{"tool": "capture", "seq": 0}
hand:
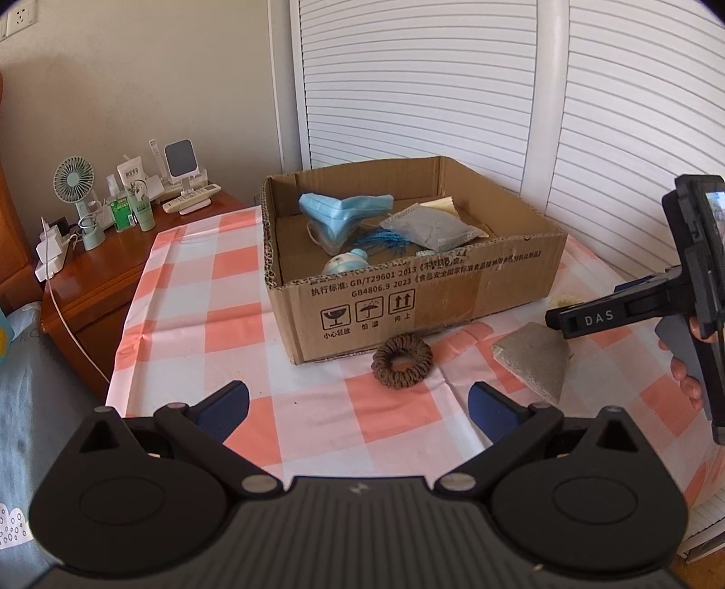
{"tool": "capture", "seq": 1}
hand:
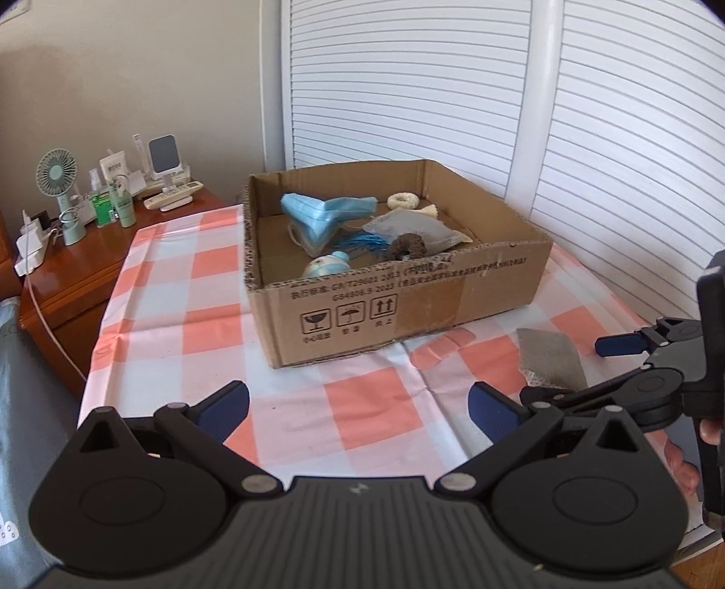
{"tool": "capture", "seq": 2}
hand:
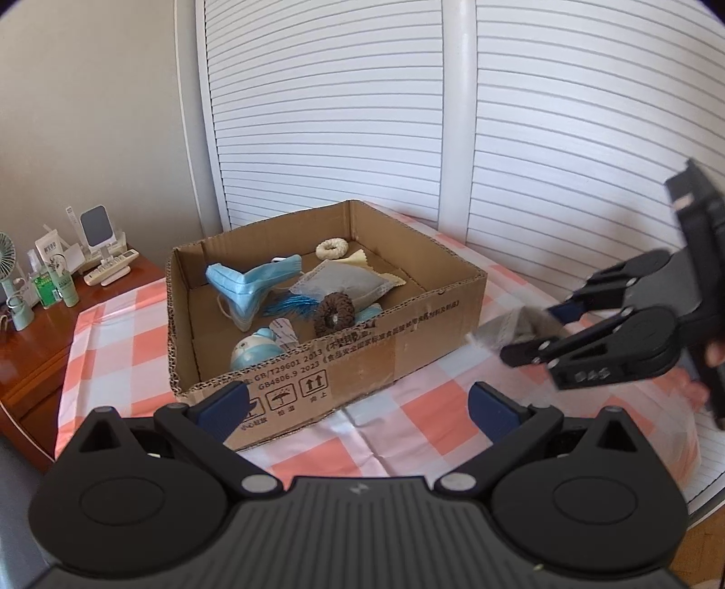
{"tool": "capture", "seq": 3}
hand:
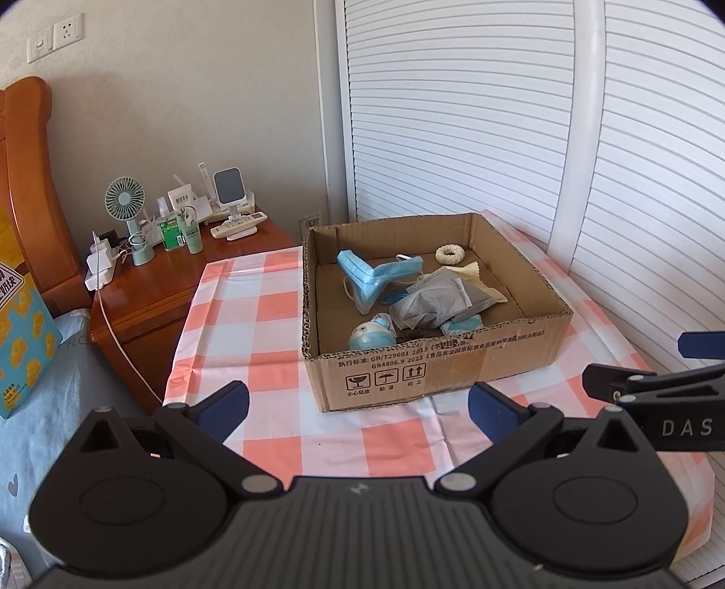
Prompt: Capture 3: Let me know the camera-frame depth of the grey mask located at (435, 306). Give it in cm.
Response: 33.6 cm

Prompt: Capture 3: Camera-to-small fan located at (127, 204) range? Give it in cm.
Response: 60.6 cm

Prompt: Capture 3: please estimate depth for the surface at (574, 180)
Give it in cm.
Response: 40.9 cm

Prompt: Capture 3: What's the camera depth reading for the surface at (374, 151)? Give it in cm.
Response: 89.3 cm

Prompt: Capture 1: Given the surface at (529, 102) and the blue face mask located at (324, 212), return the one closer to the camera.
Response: the blue face mask located at (324, 212)

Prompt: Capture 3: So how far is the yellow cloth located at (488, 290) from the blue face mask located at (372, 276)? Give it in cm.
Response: 14.7 cm

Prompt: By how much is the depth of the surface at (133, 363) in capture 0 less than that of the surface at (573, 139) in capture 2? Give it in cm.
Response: 8.1 cm

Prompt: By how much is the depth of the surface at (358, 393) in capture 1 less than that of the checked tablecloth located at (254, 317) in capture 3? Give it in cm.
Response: 18.2 cm

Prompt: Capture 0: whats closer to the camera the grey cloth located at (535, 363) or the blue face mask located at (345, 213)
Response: the grey cloth

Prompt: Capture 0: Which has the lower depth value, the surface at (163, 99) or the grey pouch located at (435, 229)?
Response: the grey pouch located at (435, 229)

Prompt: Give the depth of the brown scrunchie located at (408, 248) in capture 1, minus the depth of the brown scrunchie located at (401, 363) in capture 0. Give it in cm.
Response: 5.3 cm

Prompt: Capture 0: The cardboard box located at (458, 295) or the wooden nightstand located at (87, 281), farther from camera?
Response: the wooden nightstand

